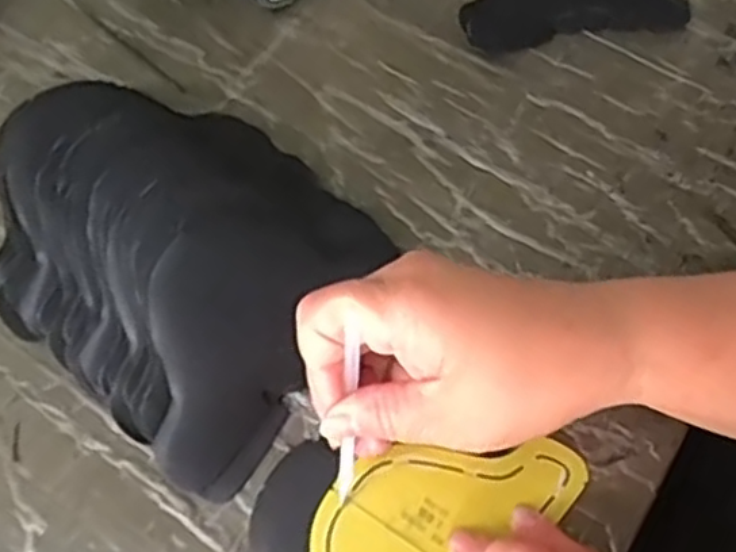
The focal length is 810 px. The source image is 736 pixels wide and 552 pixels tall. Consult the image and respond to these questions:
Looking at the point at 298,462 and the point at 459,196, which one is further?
the point at 459,196

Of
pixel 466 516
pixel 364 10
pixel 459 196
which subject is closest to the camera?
pixel 466 516

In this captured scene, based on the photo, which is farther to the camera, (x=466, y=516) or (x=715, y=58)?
(x=715, y=58)

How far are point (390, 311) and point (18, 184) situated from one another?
0.21 meters

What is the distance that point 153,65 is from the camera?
1.571 feet

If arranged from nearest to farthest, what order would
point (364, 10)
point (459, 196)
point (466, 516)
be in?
1. point (466, 516)
2. point (459, 196)
3. point (364, 10)

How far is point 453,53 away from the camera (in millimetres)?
472

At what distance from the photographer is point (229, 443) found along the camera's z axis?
0.38 meters

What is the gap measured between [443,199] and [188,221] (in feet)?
0.43

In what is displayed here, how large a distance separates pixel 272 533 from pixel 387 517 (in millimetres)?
49

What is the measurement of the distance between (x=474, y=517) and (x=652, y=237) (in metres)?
0.17

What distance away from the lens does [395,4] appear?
0.49 meters

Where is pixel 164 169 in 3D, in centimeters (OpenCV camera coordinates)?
(-9.4, -5.1, 39.2)

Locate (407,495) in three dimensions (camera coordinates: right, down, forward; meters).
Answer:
(0.019, 0.093, 0.365)

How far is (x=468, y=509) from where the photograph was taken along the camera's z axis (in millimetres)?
360

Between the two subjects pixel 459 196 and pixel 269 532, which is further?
pixel 459 196

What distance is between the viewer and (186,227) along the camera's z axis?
381mm

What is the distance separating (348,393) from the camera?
318mm

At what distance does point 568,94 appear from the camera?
0.46 m

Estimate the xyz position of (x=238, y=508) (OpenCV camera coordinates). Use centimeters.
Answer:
(-5.3, 9.8, 37.3)

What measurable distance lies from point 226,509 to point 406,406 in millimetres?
112

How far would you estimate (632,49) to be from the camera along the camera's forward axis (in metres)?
0.47

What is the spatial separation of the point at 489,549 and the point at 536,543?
1.9 centimetres
